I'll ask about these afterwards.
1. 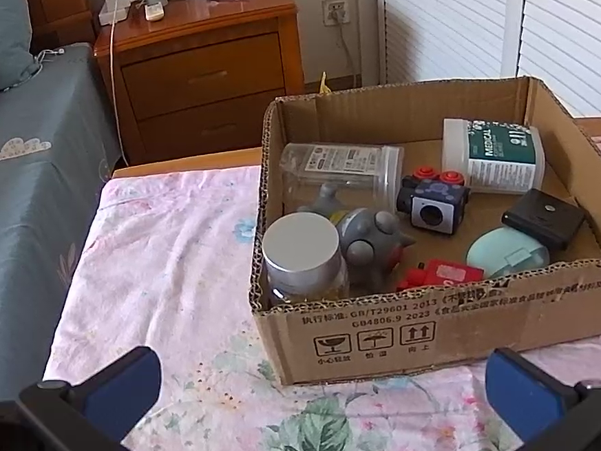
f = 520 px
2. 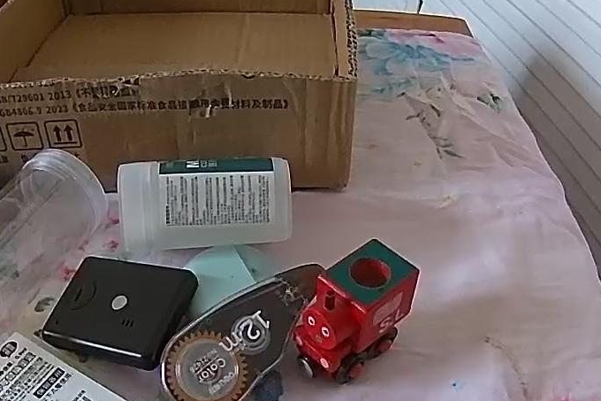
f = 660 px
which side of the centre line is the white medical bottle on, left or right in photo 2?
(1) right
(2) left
2
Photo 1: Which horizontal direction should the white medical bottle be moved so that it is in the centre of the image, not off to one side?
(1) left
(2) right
1
